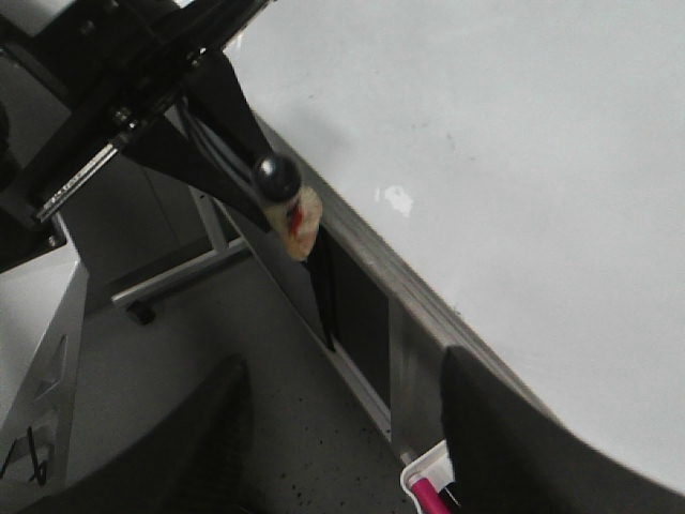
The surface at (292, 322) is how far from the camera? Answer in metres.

About 1.380 metres from the camera.

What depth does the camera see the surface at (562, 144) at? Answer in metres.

The depth is 0.263 metres.

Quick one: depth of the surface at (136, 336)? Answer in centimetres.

Roughly 138.6 centimetres from the viewpoint.

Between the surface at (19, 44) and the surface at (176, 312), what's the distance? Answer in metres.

They're about 1.303 metres apart.

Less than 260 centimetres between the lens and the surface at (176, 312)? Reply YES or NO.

YES

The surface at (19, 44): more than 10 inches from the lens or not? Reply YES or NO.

NO

